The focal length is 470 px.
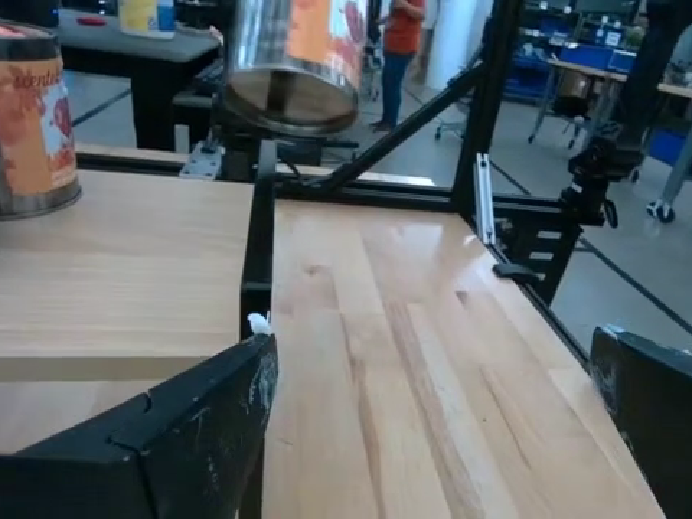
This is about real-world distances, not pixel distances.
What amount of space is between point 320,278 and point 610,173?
56.5 cm

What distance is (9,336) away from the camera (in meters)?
0.18

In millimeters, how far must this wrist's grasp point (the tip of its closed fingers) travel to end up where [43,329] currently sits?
152

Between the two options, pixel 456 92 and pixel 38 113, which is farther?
pixel 456 92

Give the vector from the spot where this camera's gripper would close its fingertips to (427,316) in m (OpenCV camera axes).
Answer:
(0.066, 0.040, 0.380)

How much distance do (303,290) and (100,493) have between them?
45.0cm

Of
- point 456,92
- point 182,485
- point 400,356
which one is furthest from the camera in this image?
point 456,92

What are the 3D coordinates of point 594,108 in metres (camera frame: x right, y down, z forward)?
(2.782, -1.689, 4.981)

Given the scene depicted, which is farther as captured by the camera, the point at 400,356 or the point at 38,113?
the point at 400,356

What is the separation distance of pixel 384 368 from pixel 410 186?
463 mm

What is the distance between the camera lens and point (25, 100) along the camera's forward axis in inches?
9.76

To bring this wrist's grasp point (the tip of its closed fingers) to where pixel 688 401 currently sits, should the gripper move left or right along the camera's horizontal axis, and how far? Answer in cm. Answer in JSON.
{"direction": "right", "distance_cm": 3.6}

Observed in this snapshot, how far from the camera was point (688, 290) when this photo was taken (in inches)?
97.56

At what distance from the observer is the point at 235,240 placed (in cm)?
26.3

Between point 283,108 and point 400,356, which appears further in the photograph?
point 400,356

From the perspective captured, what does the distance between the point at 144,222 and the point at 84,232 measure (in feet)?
0.10

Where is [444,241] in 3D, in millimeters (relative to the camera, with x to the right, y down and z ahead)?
(143, -26, 662)

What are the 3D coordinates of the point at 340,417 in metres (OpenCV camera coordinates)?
(-0.003, 0.118, 0.351)

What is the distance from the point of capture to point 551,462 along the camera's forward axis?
1.080ft

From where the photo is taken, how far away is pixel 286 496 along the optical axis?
288mm

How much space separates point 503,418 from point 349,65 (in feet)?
0.94

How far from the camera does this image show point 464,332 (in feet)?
1.53

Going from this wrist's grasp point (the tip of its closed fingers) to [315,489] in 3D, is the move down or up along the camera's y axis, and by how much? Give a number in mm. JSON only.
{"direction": "down", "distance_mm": 125}

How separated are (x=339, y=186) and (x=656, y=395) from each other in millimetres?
678

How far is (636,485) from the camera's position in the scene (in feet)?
1.04

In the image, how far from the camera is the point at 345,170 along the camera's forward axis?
2.399 feet

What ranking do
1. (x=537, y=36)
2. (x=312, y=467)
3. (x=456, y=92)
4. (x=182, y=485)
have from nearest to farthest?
1. (x=182, y=485)
2. (x=312, y=467)
3. (x=456, y=92)
4. (x=537, y=36)
